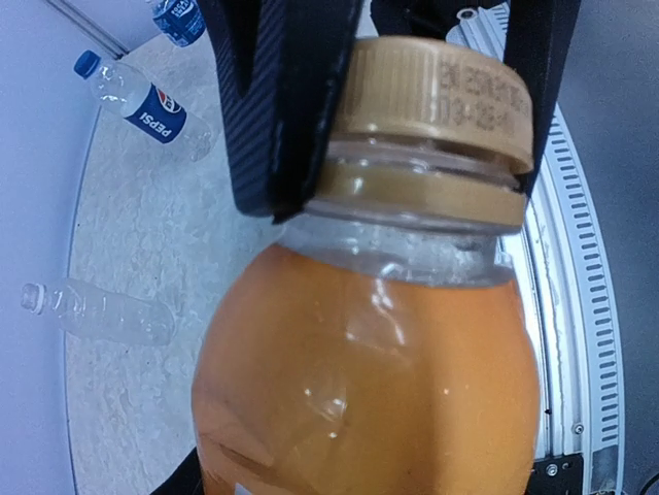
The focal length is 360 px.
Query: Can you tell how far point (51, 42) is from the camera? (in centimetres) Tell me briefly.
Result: The distance from the camera to point (51, 42) is 57 centimetres.
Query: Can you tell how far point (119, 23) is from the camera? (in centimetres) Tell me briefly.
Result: The distance from the camera to point (119, 23) is 70 centimetres.
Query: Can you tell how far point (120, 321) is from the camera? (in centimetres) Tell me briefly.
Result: The distance from the camera to point (120, 321) is 37 centimetres.
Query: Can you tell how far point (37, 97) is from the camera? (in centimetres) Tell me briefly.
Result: The distance from the camera to point (37, 97) is 55 centimetres.
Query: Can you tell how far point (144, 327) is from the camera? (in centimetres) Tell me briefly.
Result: The distance from the camera to point (144, 327) is 41 centimetres.
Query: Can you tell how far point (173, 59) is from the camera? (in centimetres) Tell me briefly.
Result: The distance from the camera to point (173, 59) is 63 centimetres.
